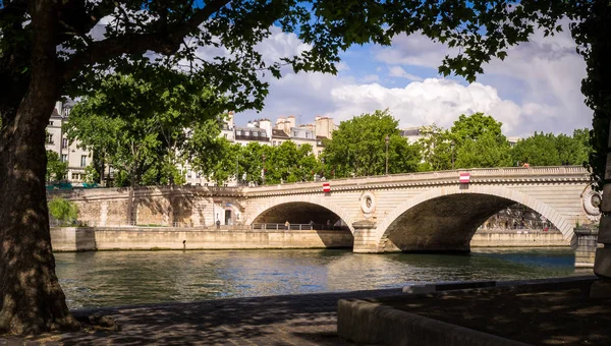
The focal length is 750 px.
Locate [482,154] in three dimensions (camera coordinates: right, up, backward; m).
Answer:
(16.98, 1.81, -71.75)

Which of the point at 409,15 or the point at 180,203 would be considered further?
the point at 180,203

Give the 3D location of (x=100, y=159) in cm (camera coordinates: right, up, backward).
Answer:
(-1598, 107, -5816)

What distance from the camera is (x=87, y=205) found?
58625 millimetres

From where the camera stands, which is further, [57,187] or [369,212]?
[57,187]

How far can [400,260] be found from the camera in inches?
1620

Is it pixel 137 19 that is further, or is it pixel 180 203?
pixel 180 203

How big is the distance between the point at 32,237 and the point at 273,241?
139 ft

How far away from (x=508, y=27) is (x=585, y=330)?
5.41 meters

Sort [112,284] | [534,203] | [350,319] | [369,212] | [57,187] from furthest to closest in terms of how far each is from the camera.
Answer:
[57,187]
[369,212]
[534,203]
[112,284]
[350,319]

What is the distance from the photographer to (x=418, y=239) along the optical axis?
162 feet

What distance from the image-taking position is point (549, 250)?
56188 mm

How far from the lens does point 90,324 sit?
28.7 feet

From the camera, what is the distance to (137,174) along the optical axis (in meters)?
59.5

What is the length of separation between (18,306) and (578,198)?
32.5 m

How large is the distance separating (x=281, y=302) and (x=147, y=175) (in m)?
51.0

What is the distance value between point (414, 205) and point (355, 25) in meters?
35.6

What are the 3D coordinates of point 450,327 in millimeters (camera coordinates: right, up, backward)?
(1113, -1183, -5727)

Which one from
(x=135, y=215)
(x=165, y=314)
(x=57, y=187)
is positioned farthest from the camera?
(x=57, y=187)

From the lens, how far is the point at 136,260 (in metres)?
36.9

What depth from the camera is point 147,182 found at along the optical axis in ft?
207

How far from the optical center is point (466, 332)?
550 cm

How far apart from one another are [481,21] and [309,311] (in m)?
4.57
